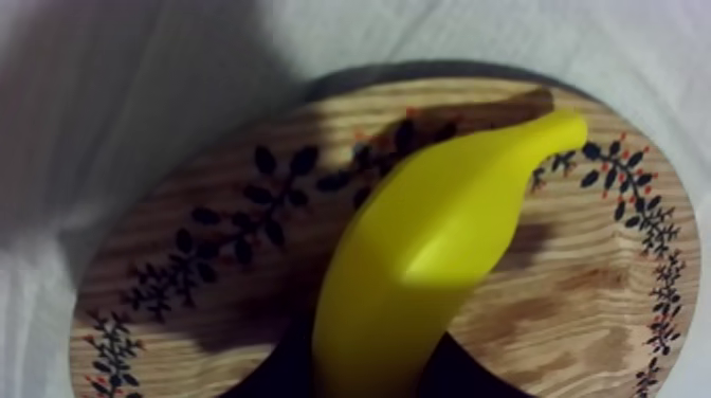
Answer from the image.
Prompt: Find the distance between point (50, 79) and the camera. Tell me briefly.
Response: Close to 97 millimeters.

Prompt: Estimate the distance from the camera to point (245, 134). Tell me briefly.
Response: Around 104 millimeters.

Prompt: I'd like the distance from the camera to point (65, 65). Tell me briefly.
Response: Around 97 millimeters.

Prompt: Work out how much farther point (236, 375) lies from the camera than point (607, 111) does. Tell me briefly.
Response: Around 27 millimeters, I think.

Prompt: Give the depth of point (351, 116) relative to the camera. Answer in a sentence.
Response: The camera is 106 millimeters from point (351, 116).

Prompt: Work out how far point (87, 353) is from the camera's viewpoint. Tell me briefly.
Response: Somewhere near 124 millimeters.

